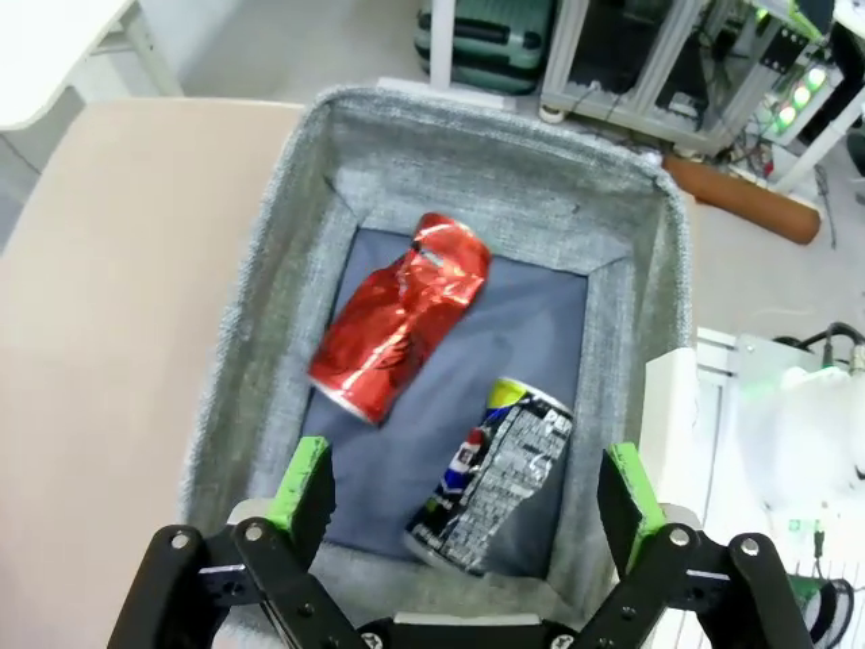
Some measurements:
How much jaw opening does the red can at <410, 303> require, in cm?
5.5 centimeters
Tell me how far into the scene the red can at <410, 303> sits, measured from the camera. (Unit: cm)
26.6 centimeters
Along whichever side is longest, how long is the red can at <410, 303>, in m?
0.123 meters
